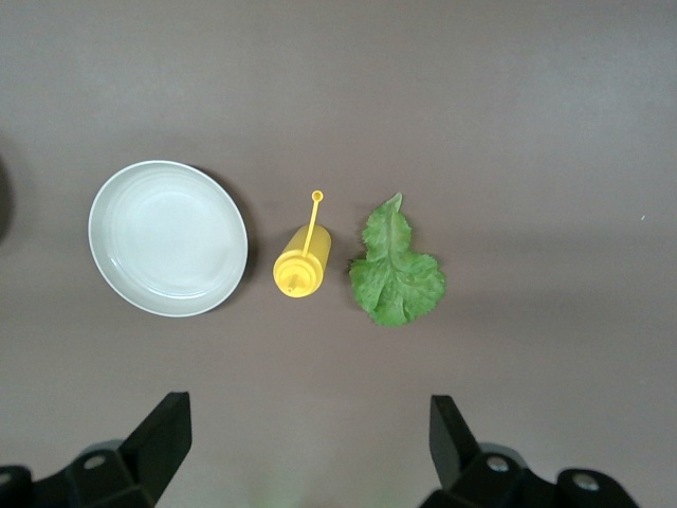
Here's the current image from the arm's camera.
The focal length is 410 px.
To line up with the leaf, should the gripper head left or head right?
right

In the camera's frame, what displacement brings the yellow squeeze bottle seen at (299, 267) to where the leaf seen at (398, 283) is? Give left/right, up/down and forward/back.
11 cm to the right, 2 cm down, 15 cm forward

